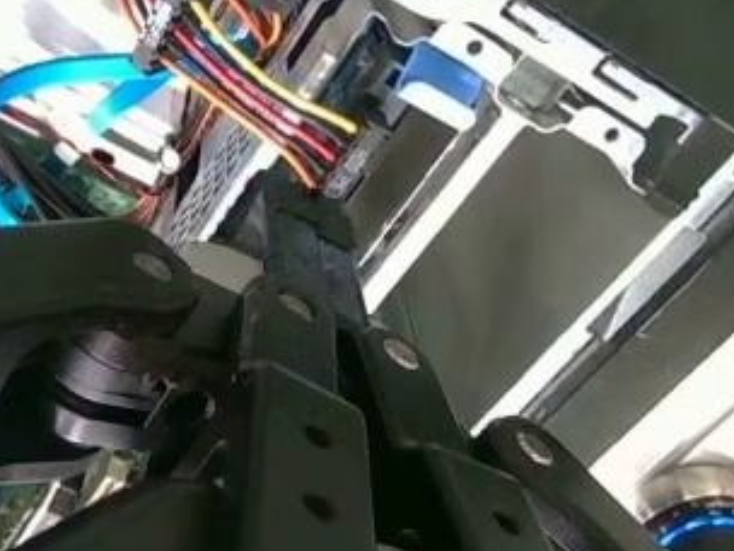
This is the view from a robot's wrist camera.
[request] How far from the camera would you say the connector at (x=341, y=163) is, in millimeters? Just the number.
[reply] 200
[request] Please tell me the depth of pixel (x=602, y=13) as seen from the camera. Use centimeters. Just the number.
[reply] 17.7
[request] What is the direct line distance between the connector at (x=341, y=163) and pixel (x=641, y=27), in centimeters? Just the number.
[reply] 6.1
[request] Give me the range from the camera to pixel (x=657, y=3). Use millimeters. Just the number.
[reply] 177
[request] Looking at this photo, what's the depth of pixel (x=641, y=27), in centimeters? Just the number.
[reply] 17.9
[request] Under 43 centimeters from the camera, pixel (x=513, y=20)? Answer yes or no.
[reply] Yes
